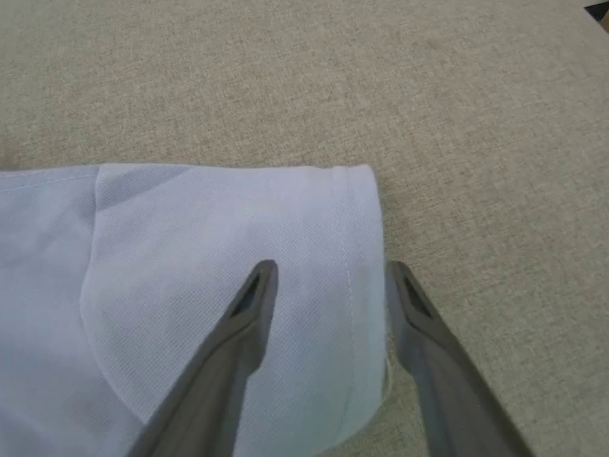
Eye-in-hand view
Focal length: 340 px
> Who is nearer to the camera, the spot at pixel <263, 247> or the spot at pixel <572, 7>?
The spot at pixel <263, 247>.
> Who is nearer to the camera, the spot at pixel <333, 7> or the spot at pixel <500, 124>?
The spot at pixel <500, 124>.
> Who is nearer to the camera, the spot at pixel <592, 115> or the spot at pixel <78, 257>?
The spot at pixel <78, 257>.
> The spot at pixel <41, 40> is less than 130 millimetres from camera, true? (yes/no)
No.
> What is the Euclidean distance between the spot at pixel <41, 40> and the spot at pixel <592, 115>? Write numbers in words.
Three hundred fifty-six millimetres.
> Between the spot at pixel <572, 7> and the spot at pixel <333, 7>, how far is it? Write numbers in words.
One hundred sixty-seven millimetres.
